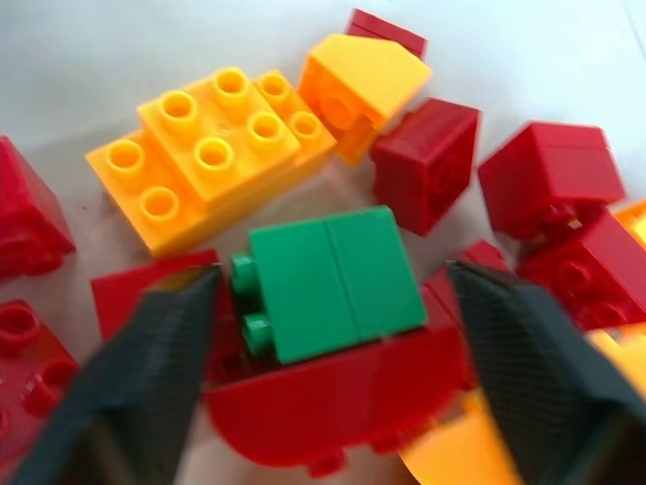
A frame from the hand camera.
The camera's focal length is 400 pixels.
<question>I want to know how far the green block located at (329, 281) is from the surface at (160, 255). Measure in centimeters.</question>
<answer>4.4</answer>
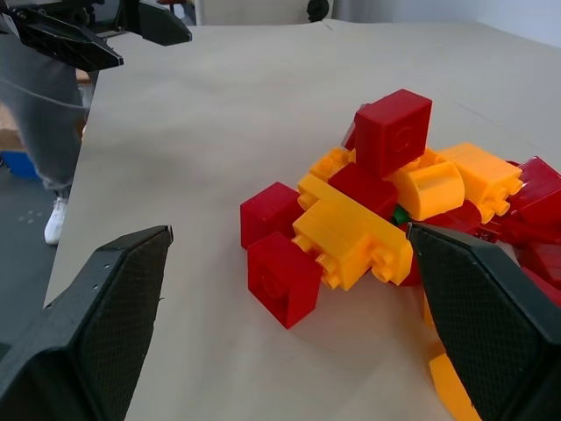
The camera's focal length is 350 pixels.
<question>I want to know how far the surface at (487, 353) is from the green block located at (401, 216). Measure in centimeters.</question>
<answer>11.9</answer>
